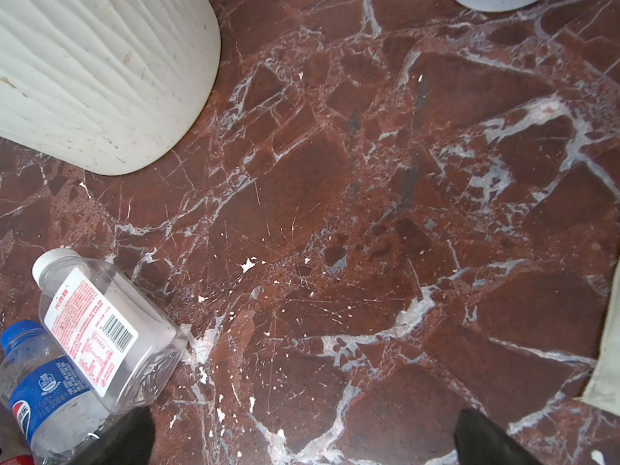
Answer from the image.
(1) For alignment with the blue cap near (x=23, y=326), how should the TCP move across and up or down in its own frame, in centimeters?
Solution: left 24.6 centimeters, down 9.9 centimeters
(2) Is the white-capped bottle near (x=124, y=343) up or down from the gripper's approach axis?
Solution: down
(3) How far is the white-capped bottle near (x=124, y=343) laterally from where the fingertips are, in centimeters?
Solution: left 12.5 centimeters
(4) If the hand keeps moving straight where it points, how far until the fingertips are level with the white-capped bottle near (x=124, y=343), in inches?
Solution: 4.3 inches
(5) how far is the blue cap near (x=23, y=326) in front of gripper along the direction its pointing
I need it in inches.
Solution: 6.3 inches
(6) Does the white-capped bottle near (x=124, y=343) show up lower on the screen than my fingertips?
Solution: no
